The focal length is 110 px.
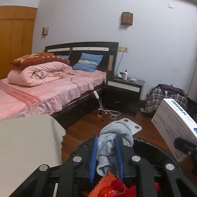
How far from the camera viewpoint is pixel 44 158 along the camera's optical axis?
0.888 ft

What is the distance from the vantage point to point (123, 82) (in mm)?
1444

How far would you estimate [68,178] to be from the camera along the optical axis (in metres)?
0.052

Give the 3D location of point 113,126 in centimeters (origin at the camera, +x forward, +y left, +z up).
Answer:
(12.6, -1.7, -3.2)

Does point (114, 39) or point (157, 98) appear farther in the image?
point (114, 39)

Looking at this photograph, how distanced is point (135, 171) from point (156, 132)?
1.337 m

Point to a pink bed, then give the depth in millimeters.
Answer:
(24, 94), 858 millimeters

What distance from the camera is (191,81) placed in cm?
127.2

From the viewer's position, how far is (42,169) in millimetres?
59

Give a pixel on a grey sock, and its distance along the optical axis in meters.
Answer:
(108, 143), 0.117 meters

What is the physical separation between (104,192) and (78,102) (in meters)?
1.077

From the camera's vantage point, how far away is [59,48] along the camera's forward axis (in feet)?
7.340

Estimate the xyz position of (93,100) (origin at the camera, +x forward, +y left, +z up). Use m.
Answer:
(1.506, 0.069, -0.027)

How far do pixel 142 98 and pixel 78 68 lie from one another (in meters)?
1.159

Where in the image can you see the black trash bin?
[160,150]

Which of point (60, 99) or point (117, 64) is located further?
point (117, 64)

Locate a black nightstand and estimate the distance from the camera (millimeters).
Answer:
(124,92), 1469 millimeters

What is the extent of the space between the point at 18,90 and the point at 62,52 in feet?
5.092

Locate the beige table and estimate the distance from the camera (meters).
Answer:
[15, 141], 0.300 meters

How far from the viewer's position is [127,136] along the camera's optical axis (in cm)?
12.0

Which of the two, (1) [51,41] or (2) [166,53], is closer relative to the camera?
(2) [166,53]

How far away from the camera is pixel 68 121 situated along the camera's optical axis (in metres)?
1.164
